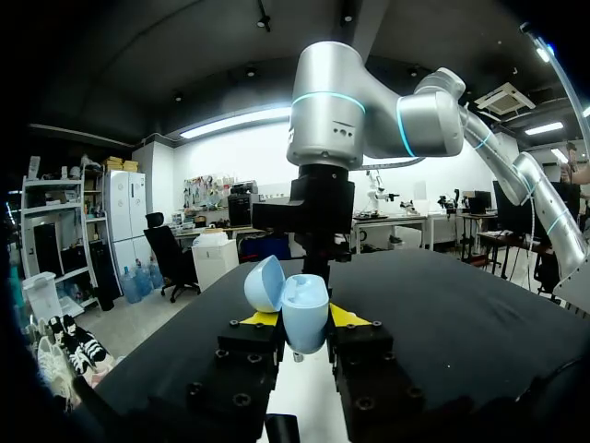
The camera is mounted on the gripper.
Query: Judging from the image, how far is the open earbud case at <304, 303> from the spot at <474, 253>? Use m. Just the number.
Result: 3.65
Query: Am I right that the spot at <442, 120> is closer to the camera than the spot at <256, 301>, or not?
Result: nope
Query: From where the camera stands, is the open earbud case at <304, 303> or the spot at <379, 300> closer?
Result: open earbud case at <304, 303>
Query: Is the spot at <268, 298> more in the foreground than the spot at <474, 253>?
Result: yep
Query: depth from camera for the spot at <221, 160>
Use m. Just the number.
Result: 3.02
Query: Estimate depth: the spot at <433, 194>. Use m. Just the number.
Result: 2.76
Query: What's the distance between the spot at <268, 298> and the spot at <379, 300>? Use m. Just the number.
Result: 0.28
